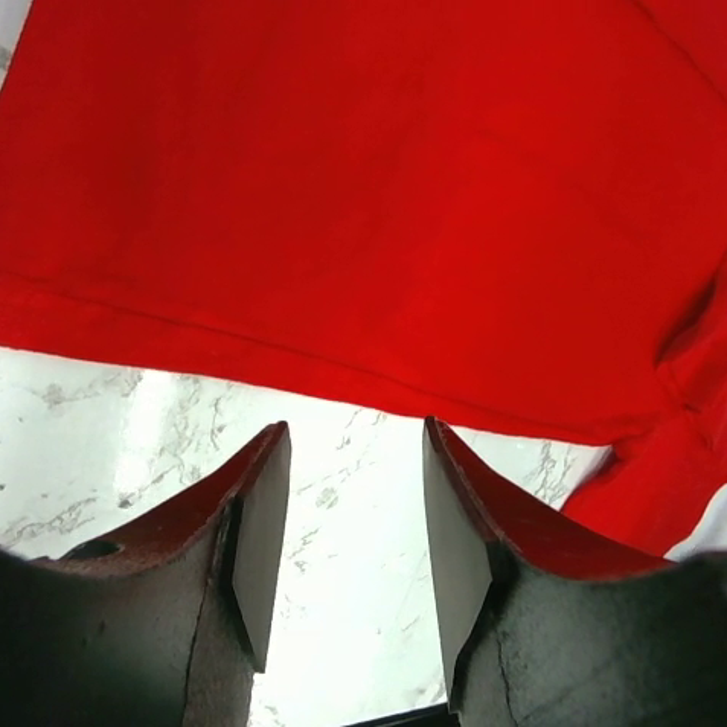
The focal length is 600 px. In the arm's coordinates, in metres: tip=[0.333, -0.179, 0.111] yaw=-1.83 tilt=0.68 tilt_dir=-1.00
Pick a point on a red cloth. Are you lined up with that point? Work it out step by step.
Red cloth: pixel (461, 209)
Where the gripper would land, going straight down: (229, 325)
Gap right in the image ≈ 0.106 m
Gap up in the image ≈ 0.036 m
Image right, in the arm's axes = (cos(yaw), sin(yaw)) = (cos(-1.83), sin(-1.83)) = (-0.256, -0.967)
Image up, in the arm's axes = (-sin(yaw), cos(yaw)) = (0.967, -0.256)
Move = gap right * image right + gap up * image up = 0.106 * (-0.256, -0.967) + 0.036 * (0.967, -0.256) = (0.008, -0.112) m
Target = tip + move = (0.333, -0.179) + (0.008, -0.112) = (0.341, -0.291) m
Length of the move = sqrt(0.008^2 + (-0.112)^2) = 0.112 m
Lined up (within 0.02 m)? 0.112 >= 0.02, so no
